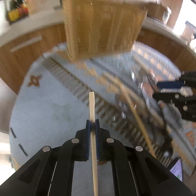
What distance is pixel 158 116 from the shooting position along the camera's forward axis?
16.3cm

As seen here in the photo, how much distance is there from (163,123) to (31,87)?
0.293m

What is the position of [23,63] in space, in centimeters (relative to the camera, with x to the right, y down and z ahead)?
(-31.8, -15.3, 28.5)

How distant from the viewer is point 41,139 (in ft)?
0.391

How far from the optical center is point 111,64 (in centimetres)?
20.8

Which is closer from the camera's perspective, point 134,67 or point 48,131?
point 48,131

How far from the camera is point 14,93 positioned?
1.267ft

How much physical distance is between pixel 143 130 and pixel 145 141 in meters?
0.020

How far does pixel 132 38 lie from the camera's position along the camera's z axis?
197 mm

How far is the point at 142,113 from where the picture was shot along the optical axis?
0.162 metres

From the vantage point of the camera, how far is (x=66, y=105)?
5.99 inches

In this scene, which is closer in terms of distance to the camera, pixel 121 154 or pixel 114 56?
pixel 121 154

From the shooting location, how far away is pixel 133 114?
0.159 m

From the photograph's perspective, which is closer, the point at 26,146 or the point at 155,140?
the point at 26,146

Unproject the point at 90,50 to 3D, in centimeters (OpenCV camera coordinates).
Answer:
(-1.4, -10.5, 18.7)

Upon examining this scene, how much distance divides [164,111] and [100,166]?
17.5cm

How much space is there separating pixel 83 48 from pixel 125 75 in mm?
111

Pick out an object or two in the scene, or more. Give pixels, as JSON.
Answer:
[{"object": "pale chopstick", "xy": [92, 108]}]
